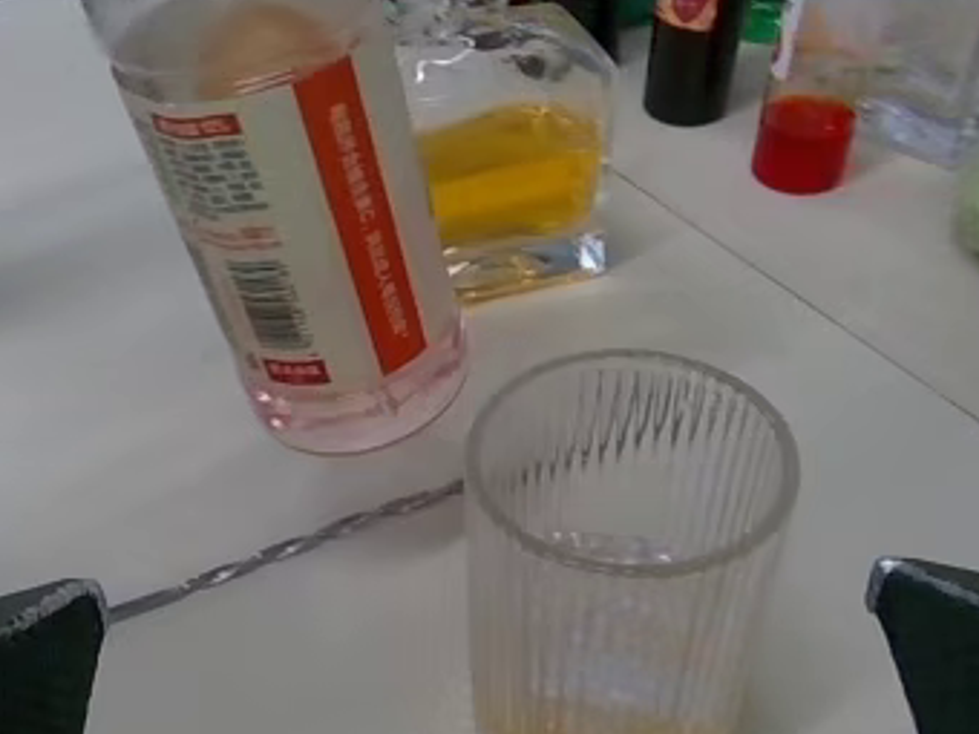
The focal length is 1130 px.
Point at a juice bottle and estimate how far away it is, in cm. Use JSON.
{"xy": [231, 1], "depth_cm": 22.7}
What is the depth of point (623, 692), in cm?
24.0
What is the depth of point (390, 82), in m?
0.251
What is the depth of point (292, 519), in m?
0.351
